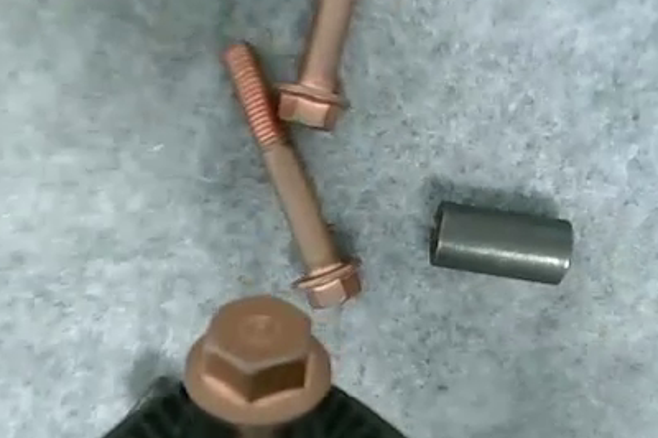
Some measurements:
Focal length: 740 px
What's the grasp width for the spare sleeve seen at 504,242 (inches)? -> It's about 0.6 in across.
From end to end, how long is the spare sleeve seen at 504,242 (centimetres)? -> Somewhere around 3.3 cm.
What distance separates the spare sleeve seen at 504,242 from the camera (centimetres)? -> Estimated at 17.8 cm.
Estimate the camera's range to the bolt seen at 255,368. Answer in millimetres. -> Depth: 110 mm.
